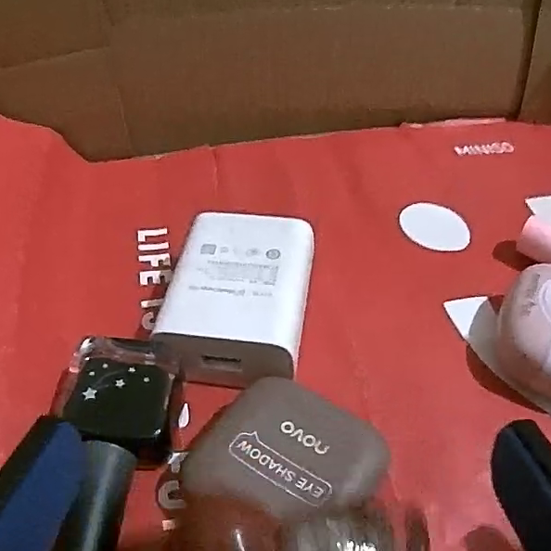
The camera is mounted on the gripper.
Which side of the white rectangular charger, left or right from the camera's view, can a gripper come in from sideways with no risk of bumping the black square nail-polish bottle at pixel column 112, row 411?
Right

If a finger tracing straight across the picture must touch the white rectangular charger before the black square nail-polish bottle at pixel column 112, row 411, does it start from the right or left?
Right

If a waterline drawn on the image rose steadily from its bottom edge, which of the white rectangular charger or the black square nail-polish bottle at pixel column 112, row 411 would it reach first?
The black square nail-polish bottle

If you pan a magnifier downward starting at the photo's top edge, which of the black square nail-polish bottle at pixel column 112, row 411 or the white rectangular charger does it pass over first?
The white rectangular charger

